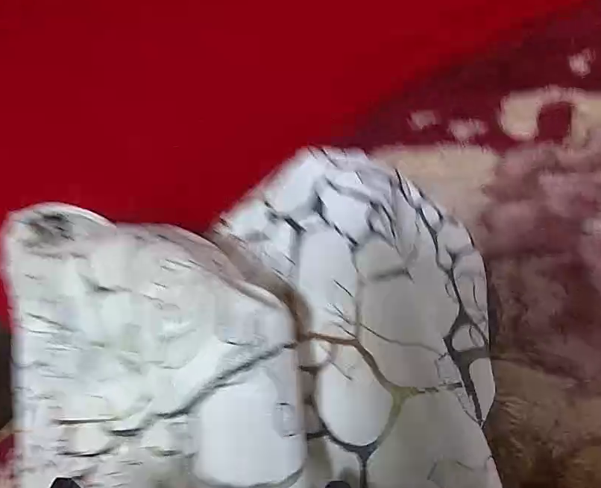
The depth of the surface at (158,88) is 13.9 in.
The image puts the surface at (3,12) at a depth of 13.7 in.
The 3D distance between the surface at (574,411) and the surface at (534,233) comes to 2.6 in.
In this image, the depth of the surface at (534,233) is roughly 6.3 in.
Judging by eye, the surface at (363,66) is 12.1 in from the camera.
